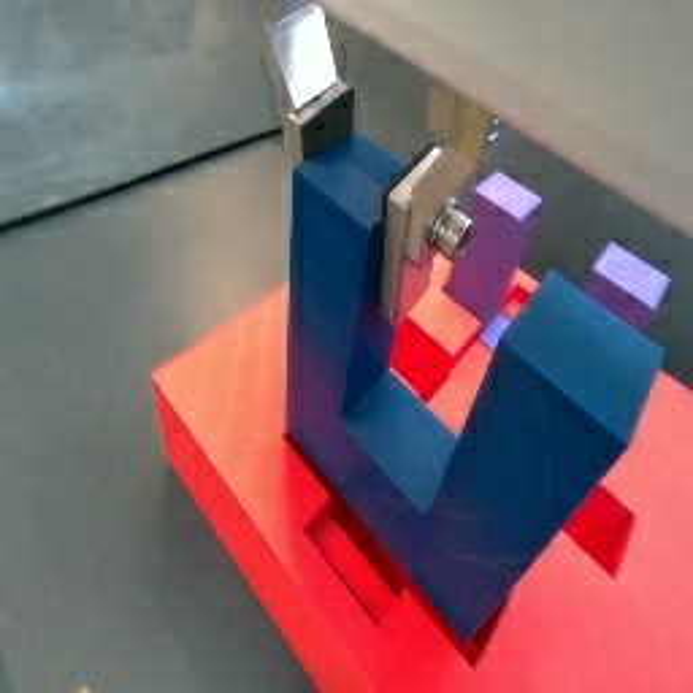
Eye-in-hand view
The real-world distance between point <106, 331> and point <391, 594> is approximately 9.2 inches.
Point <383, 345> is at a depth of 6.1 inches.
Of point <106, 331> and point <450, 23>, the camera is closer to point <450, 23>.
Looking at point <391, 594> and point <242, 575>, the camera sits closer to point <391, 594>.
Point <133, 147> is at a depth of 15.5 inches.
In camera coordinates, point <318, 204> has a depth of 4.9 inches.
